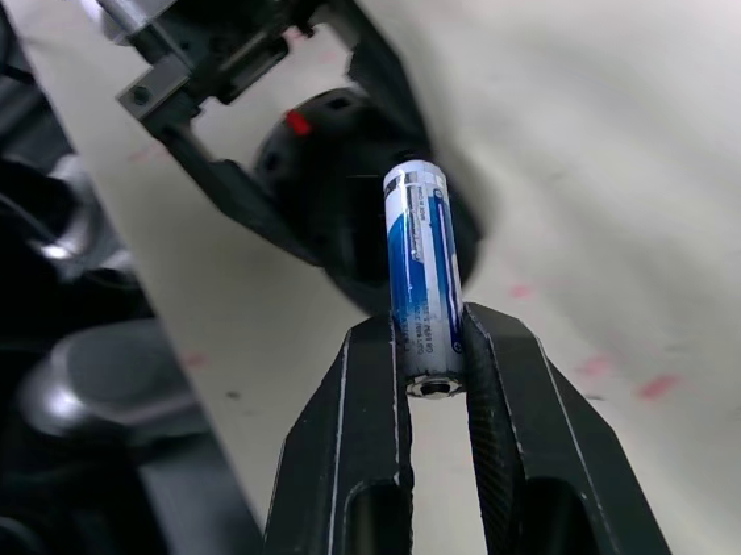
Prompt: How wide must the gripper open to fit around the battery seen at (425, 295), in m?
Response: Probably around 0.014 metres.

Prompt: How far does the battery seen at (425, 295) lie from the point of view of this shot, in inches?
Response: That's 3.9 inches.

